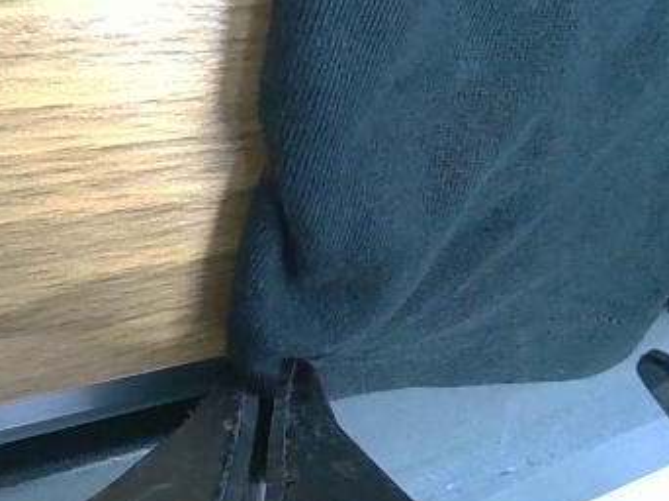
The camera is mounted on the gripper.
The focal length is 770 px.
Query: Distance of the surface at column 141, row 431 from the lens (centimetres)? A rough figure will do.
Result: About 13 centimetres.
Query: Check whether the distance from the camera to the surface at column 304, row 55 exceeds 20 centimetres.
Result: No.
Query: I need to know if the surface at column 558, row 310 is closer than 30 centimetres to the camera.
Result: Yes.
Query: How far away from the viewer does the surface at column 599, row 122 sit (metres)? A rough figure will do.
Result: About 0.13 metres.
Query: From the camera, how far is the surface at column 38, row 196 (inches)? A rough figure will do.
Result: About 3 inches.
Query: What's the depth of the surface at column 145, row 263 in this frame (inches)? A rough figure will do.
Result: About 4 inches.
